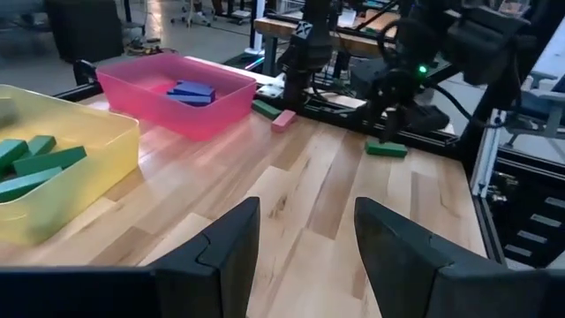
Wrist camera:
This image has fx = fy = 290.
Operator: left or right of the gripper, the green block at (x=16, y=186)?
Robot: Left.
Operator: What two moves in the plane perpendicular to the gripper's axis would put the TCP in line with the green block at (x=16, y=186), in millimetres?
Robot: Left 324 mm; down 85 mm.
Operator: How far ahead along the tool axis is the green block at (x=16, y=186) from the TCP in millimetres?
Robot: 203 mm.
